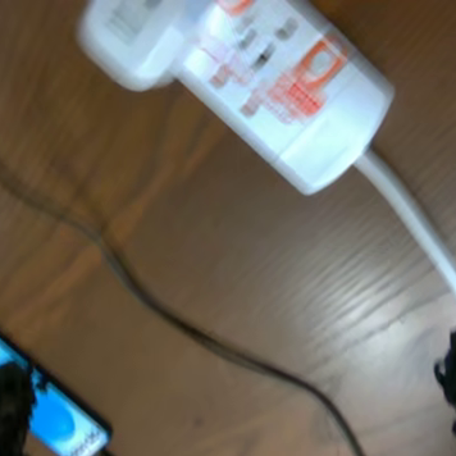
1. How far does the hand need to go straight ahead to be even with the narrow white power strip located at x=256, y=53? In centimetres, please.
15.7 centimetres
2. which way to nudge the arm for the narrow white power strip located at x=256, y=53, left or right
Right
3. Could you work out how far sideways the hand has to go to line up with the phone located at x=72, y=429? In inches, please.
5.5 inches to the left
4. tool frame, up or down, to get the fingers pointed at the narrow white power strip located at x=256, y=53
Up
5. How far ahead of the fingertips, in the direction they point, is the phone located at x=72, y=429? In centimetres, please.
20.0 centimetres
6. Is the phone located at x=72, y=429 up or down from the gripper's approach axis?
Down
